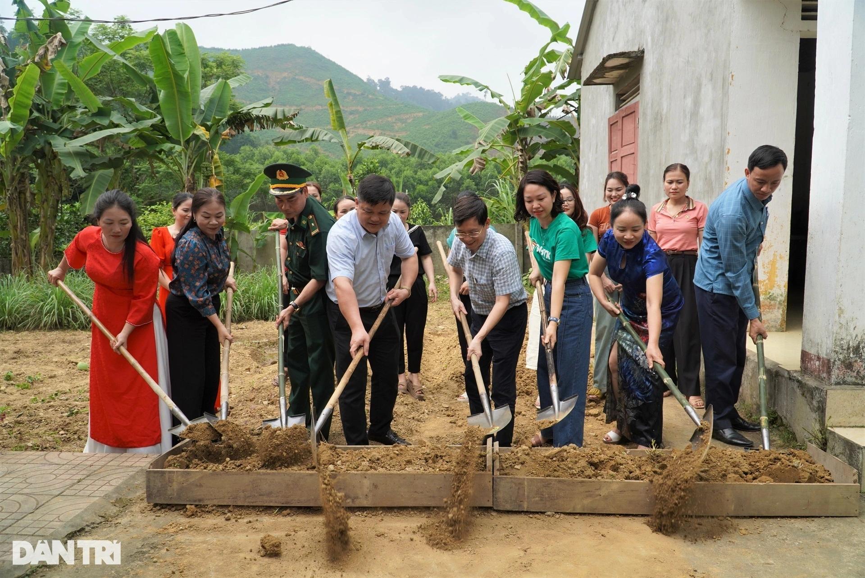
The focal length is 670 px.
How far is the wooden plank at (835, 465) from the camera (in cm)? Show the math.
Endpoints: (806, 450), (858, 482)
Actual size ≈ 30.8 cm
Apparent size = √((858 − 806)² + (482 − 450)²) = 61 px
Distance from the camera = focal length × actual size ÷ apparent size = 670 × 30.8 ÷ 61 = 338.3 cm
